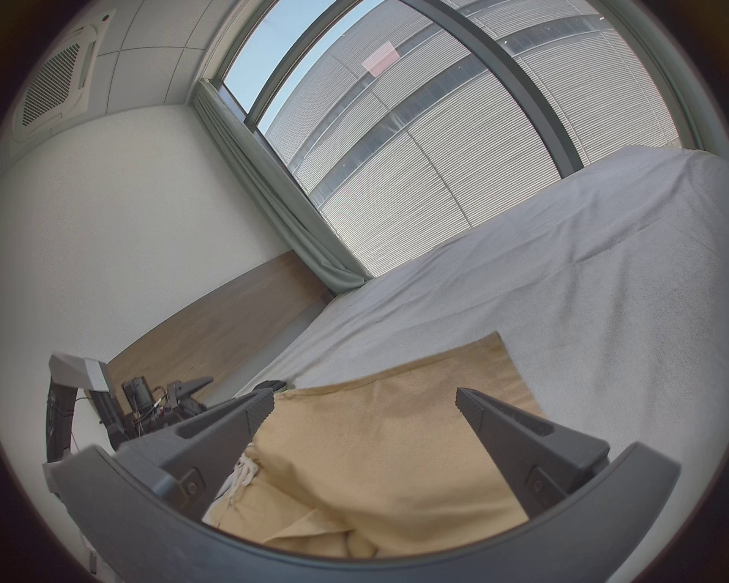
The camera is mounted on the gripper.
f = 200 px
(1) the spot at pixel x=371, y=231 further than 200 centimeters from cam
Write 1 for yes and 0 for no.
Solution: 0
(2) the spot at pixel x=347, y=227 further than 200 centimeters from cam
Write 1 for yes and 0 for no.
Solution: 0
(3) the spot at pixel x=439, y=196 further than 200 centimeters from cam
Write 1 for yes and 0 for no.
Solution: 0
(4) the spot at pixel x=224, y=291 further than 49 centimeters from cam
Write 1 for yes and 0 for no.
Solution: 1
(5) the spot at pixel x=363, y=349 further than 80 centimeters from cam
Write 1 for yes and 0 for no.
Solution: 0
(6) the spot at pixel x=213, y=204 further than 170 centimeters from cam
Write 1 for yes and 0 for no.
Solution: 0
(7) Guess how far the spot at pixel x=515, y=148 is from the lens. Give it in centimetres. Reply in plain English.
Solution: It's roughly 67.4 centimeters from the lens.
